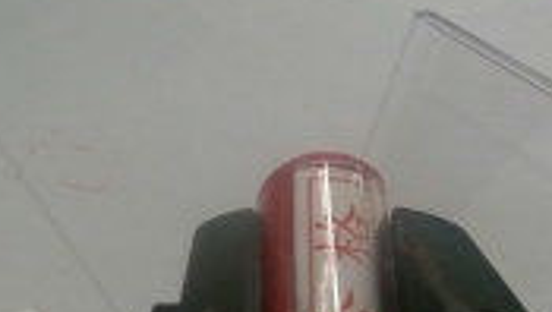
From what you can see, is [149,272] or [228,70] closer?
[149,272]

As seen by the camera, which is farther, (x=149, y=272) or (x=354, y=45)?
(x=354, y=45)

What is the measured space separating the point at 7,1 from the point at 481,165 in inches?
11.24

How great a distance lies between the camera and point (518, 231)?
0.26 m

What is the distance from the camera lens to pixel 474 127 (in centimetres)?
21.7

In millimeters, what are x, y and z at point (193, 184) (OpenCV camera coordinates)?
(-35, 13, 292)

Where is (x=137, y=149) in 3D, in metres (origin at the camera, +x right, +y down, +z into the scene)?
(-0.062, -0.002, 0.310)

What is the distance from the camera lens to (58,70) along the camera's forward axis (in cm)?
35.6

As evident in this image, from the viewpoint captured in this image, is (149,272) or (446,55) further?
(149,272)

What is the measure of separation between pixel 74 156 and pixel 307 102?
0.360 feet

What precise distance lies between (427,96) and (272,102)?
118mm

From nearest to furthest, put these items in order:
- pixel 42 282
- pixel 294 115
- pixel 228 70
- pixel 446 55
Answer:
pixel 446 55
pixel 42 282
pixel 294 115
pixel 228 70

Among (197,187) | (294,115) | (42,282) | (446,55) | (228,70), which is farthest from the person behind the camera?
(228,70)

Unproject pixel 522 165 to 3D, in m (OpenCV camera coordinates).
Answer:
(0.102, 0.004, 0.287)

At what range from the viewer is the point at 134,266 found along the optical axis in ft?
0.86

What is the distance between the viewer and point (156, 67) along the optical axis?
1.156 ft

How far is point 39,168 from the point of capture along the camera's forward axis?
30.5cm

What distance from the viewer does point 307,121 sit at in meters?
0.32

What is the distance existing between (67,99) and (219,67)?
2.99 inches

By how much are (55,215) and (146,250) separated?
4.6 centimetres

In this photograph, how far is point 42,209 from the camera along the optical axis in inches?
11.31

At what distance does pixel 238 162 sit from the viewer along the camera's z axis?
30.0 cm

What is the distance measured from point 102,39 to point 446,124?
0.22 m
